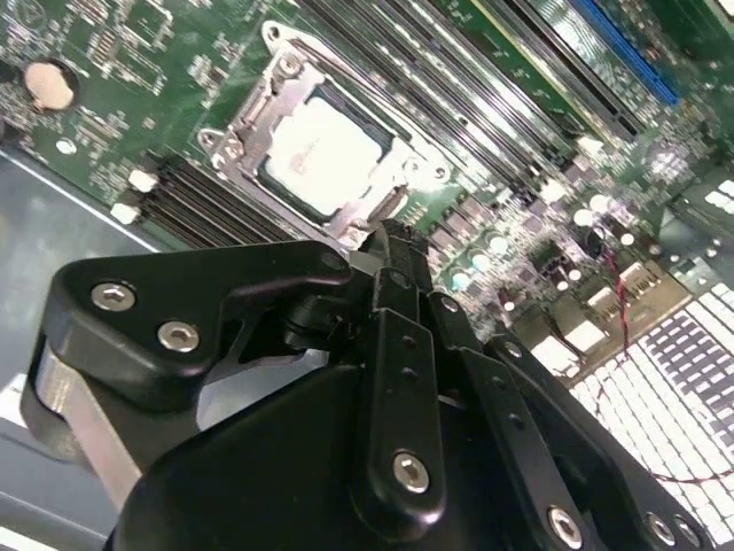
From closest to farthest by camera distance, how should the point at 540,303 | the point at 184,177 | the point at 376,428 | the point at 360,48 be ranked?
the point at 376,428
the point at 360,48
the point at 184,177
the point at 540,303

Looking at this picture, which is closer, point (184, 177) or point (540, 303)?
point (184, 177)

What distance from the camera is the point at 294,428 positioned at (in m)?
0.069

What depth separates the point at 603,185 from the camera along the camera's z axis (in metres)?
0.214

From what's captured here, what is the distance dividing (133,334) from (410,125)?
0.165 m

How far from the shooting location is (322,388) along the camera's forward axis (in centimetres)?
7.9

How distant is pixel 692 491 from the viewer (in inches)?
6.21

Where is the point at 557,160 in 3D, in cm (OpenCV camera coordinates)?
(8.4, -4.9, 19.6)

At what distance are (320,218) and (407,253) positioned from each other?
0.089 metres

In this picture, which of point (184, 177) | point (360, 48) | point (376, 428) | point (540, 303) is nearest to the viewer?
point (376, 428)

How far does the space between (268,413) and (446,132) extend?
0.167 meters

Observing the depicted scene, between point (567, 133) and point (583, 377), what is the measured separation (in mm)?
118

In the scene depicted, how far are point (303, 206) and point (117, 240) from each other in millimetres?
95

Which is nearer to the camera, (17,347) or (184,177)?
(184,177)

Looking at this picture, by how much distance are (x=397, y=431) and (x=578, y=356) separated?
0.627 feet

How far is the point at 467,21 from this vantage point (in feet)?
0.549

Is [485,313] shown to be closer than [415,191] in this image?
No

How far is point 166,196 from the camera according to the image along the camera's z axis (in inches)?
8.67

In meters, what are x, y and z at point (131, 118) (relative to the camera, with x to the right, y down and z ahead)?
(-0.107, -0.071, 0.208)

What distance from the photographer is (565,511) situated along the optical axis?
67mm

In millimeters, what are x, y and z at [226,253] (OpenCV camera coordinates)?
(-29, -4, 94)

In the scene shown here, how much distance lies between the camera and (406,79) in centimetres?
19.3

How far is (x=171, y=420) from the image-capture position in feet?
0.225
